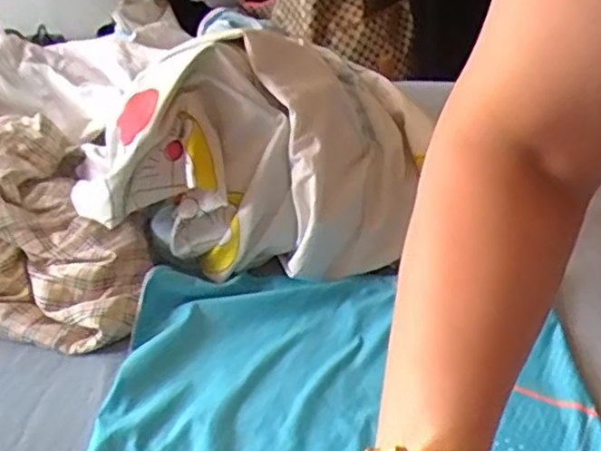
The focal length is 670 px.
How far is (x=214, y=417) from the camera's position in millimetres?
552

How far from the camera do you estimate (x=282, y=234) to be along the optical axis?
690 mm

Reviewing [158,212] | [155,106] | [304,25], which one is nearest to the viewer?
[155,106]

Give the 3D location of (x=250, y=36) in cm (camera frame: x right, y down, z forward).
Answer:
(-4.8, -18.2, 64.7)

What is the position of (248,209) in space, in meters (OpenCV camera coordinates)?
(-0.051, -0.016, 0.654)

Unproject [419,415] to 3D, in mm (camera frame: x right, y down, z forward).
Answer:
(59, 95, 331)

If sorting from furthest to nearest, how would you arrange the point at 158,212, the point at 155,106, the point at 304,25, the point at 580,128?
the point at 304,25, the point at 158,212, the point at 155,106, the point at 580,128

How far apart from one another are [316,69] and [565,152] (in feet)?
1.294

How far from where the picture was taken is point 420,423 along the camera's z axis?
1.079ft

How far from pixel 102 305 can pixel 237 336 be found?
0.419 ft

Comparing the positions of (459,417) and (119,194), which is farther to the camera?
(119,194)

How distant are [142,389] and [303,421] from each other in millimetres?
142

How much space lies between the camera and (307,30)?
173.2cm

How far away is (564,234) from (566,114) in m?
0.069

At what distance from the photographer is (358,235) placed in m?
0.693

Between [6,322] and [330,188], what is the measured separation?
1.077ft

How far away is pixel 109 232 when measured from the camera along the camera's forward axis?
667mm

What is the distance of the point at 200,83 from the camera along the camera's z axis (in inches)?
24.70

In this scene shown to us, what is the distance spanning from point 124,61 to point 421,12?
42.39 inches

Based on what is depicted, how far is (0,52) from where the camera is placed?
87.6cm

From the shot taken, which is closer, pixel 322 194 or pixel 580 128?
pixel 580 128

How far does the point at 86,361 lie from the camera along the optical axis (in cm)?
60.9

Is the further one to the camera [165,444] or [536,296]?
[165,444]
